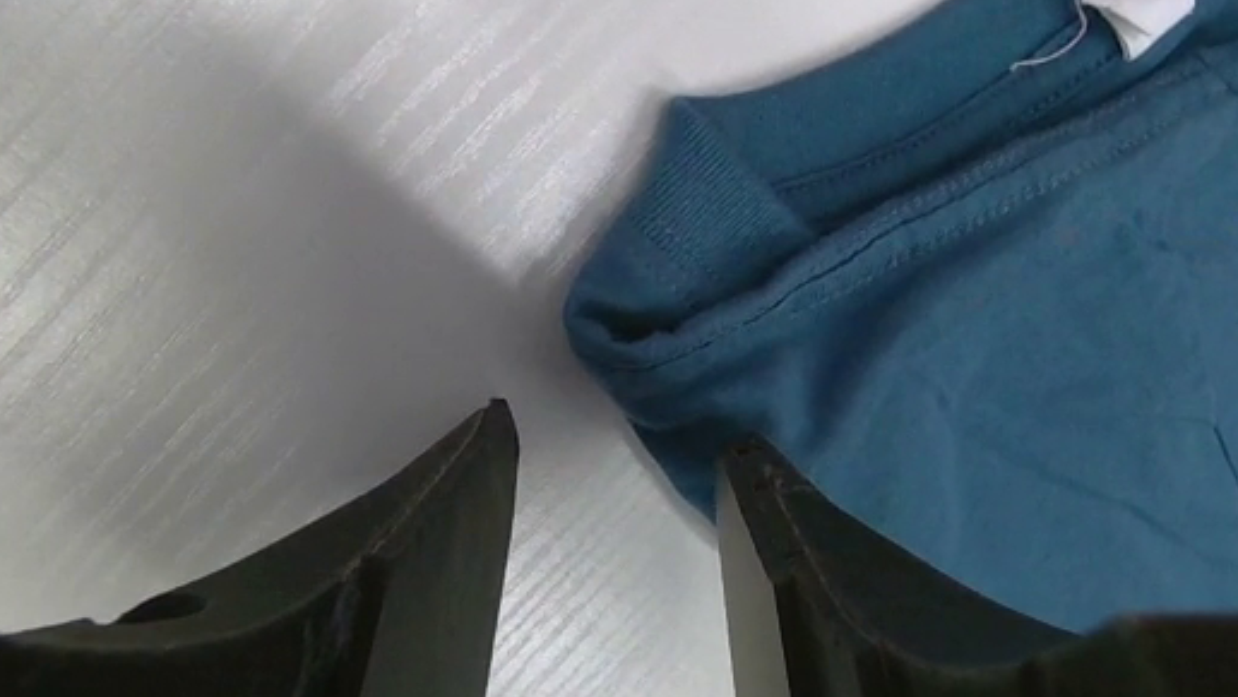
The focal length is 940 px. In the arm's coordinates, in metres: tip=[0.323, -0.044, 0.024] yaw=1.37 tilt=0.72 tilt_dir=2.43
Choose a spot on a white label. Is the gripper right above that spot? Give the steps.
White label: pixel (1147, 8)
Where the gripper would land: (584, 433)
Gap right in the image ~ 0.096 m
Gap up in the image ~ 0.069 m
Image right, in the arm's axes = (cos(yaw), sin(yaw)) = (cos(1.37), sin(1.37)) = (0.199, 0.980)
Image up, in the arm's axes = (-sin(yaw), cos(yaw)) = (-0.980, 0.199)
Move = gap right * image right + gap up * image up = 0.096 * (0.199, 0.980) + 0.069 * (-0.980, 0.199) = (-0.049, 0.108) m
Target = tip + move = (0.323, -0.044) + (-0.049, 0.108) = (0.274, 0.064) m
Length of the move = sqrt((-0.049)**2 + 0.108**2) = 0.119 m
Lined up (within 0.02 m)? 0.119 >= 0.02, so no
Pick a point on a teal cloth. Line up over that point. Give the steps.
Teal cloth: pixel (1061, 316)
Where the gripper would land: (584, 433)
Gap right in the image ~ 0.097 m
Gap up in the image ~ 0.012 m
Image right, in the arm's axes = (cos(yaw), sin(yaw)) = (cos(1.37), sin(1.37)) = (0.199, 0.980)
Image up, in the arm's axes = (-sin(yaw), cos(yaw)) = (-0.980, 0.199)
Move = gap right * image right + gap up * image up = 0.097 * (0.199, 0.980) + 0.012 * (-0.980, 0.199) = (0.008, 0.097) m
Target = tip + move = (0.323, -0.044) + (0.008, 0.097) = (0.331, 0.053) m
Length of the move = sqrt(0.008**2 + 0.097**2) = 0.097 m
Lined up before moving (within 0.02 m)? 0.097 >= 0.02, so no
